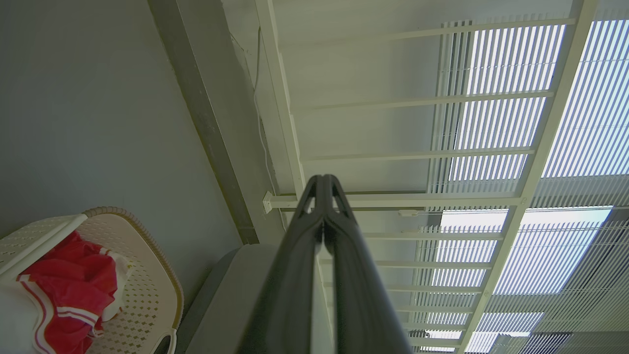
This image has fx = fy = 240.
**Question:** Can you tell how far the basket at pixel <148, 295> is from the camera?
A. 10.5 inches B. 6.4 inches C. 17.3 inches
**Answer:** C

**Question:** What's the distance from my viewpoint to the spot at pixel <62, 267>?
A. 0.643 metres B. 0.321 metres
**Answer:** B

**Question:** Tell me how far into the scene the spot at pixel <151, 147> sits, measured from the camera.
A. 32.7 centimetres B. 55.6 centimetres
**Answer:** B

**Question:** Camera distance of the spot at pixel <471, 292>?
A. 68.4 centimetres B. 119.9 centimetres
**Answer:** B

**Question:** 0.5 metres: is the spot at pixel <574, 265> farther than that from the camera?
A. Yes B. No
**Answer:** A

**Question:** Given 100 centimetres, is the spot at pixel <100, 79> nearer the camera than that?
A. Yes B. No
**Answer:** A

